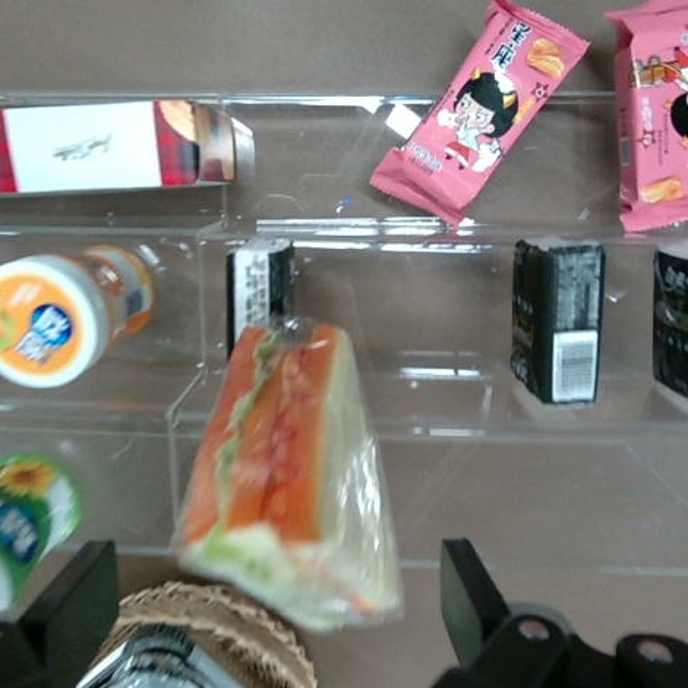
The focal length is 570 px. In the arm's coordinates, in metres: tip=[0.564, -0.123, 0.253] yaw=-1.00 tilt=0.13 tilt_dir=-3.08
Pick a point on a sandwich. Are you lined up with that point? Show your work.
Sandwich: at (286, 475)
Going straight down, the gripper lands at: (284, 544)
Error right in the picture ~ -0.002 m
Error up in the picture ~ 0.011 m
Picture right, in the arm's axes = (cos(yaw), sin(yaw)) = (cos(-1.00), sin(-1.00)) = (0.540, -0.841)
Picture up, in the arm's axes = (-sin(yaw), cos(yaw)) = (0.841, 0.540)
Move = error right * picture right + error up * picture up = -0.002 * (0.540, -0.841) + 0.011 * (0.841, 0.540) = (0.008, 0.008) m
New position = tip + move = (0.564, -0.123) + (0.008, 0.008) = (0.572, -0.115) m
Length of the move = sqrt(0.008**2 + 0.008**2) = 0.011 m
Lined up (within 0.02 m)? 0.011 < 0.02, so yes
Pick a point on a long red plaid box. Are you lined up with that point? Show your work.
Long red plaid box: at (37, 147)
Going straight down, the gripper lands at: (284, 544)
Error right in the picture ~ -0.134 m
Error up in the picture ~ 0.124 m
Picture right, in the arm's axes = (cos(yaw), sin(yaw)) = (cos(-1.00), sin(-1.00)) = (0.540, -0.841)
Picture up, in the arm's axes = (-sin(yaw), cos(yaw)) = (0.841, 0.540)
Move = error right * picture right + error up * picture up = -0.134 * (0.540, -0.841) + 0.124 * (0.841, 0.540) = (0.032, 0.180) m
New position = tip + move = (0.564, -0.123) + (0.032, 0.180) = (0.596, 0.057) m
Length of the move = sqrt(0.032**2 + 0.180**2) = 0.183 m
Lined up (within 0.02 m)? 0.183 >= 0.02, so no
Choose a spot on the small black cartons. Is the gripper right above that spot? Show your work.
Small black cartons: at (558, 321)
Going straight down, the gripper lands at: (284, 544)
Error right in the picture ~ 0.111 m
Error up in the picture ~ 0.039 m
Picture right, in the arm's axes = (cos(yaw), sin(yaw)) = (cos(-1.00), sin(-1.00)) = (0.540, -0.841)
Picture up, in the arm's axes = (-sin(yaw), cos(yaw)) = (0.841, 0.540)
Move = error right * picture right + error up * picture up = 0.111 * (0.540, -0.841) + 0.039 * (0.841, 0.540) = (0.093, -0.072) m
New position = tip + move = (0.564, -0.123) + (0.093, -0.072) = (0.657, -0.195) m
Length of the move = sqrt(0.093**2 + (-0.072)**2) = 0.118 m
Lined up (within 0.02 m)? 0.118 >= 0.02, so no
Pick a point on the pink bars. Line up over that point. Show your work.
Pink bars: at (477, 116)
Going straight down, the gripper lands at: (284, 544)
Error right in the picture ~ 0.086 m
Error up in the picture ~ 0.138 m
Picture right, in the arm's axes = (cos(yaw), sin(yaw)) = (cos(-1.00), sin(-1.00)) = (0.540, -0.841)
Picture up, in the arm's axes = (-sin(yaw), cos(yaw)) = (0.841, 0.540)
Move = error right * picture right + error up * picture up = 0.086 * (0.540, -0.841) + 0.138 * (0.841, 0.540) = (0.162, 0.002) m
New position = tip + move = (0.564, -0.123) + (0.162, 0.002) = (0.726, -0.121) m
Length of the move = sqrt(0.162**2 + 0.002**2) = 0.162 m
Lined up already (within 0.02 m)? 0.162 >= 0.02, so no
